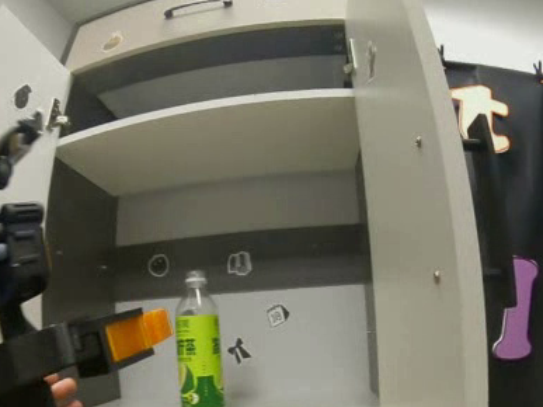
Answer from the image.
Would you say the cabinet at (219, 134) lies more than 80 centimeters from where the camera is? No
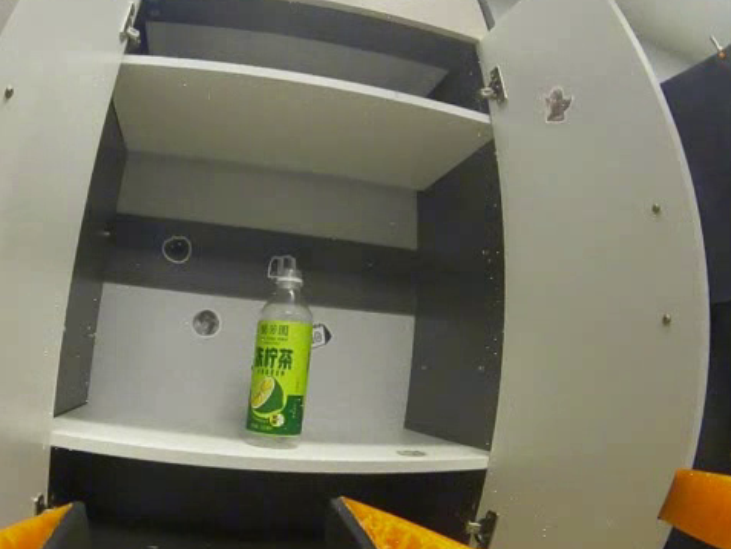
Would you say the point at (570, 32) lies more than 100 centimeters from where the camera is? No
